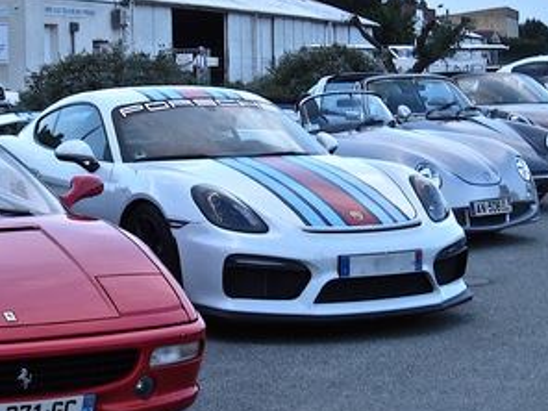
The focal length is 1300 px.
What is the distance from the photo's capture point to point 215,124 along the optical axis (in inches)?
343

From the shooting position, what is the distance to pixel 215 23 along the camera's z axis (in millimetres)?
50987

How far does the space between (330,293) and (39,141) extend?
3234 millimetres

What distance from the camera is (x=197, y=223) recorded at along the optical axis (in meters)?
7.42

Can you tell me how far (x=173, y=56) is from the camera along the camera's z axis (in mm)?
21455

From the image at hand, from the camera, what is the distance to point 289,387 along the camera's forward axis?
6.11 metres

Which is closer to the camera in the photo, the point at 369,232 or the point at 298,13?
the point at 369,232

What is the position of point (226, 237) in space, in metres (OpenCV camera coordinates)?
(-0.26, 0.18, 7.28)

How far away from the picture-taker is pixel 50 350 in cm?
459

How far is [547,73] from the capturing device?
65.1 ft

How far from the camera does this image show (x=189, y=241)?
743cm

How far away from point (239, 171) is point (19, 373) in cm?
352

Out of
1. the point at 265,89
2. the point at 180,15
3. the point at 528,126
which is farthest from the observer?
the point at 180,15

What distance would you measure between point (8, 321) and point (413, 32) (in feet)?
123

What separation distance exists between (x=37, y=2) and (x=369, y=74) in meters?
24.2

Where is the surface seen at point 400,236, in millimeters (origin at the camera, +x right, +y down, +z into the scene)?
(718, 174, 7482)

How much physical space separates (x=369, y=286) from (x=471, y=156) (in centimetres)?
400

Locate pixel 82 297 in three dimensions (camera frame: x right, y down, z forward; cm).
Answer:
(-73, 35, 490)

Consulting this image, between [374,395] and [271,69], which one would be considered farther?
[271,69]

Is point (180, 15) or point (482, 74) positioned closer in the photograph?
point (482, 74)

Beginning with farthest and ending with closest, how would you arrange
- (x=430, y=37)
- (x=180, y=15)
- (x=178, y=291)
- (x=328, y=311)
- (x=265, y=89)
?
(x=180, y=15) → (x=430, y=37) → (x=265, y=89) → (x=328, y=311) → (x=178, y=291)

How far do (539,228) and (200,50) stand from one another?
83.8 ft

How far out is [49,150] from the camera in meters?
9.34
